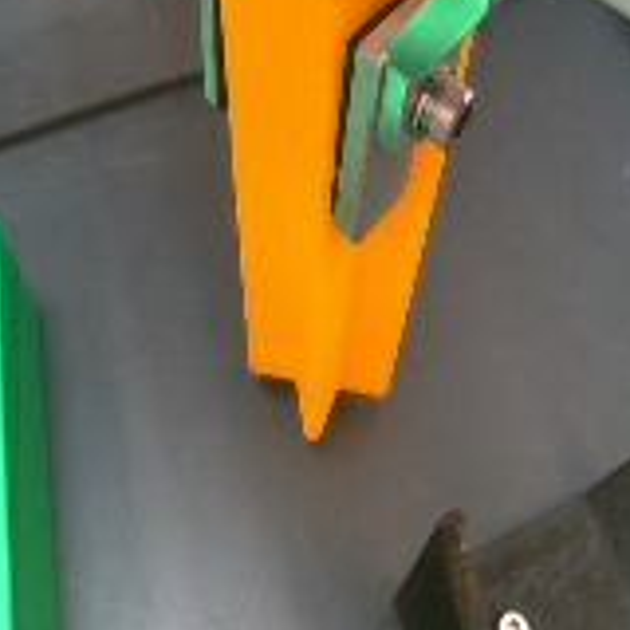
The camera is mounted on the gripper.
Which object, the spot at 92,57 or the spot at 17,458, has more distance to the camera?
spot at 92,57

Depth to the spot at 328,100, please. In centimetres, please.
13.7

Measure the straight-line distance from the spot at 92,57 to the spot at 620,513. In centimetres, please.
27.1

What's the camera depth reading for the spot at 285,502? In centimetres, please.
23.8

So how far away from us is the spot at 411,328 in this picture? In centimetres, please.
26.9

